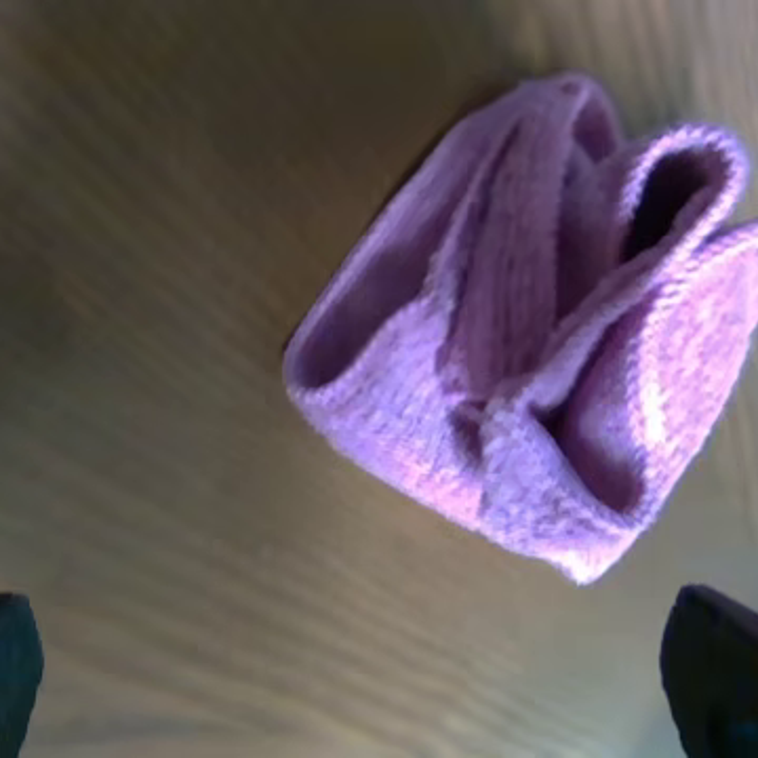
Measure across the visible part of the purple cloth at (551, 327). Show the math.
Physical span ~ 10.6 cm
Opposite edges: (389, 481), (740, 150)
Span in the image = sqrt((740 - 389)**2 + (481 - 150)**2) = 482 px
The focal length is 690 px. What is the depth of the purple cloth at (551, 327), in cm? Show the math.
Distance from the camera = focal length * physical span / span in the image = 690 * 10.6 / 482 = 15.2 cm
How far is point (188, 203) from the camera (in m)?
0.133
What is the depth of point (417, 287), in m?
0.157
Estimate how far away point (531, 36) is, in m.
0.169
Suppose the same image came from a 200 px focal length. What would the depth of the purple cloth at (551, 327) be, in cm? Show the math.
Distance from the camera = focal length * physical span / span in the image = 200 * 10.6 / 482 = 4.4 cm
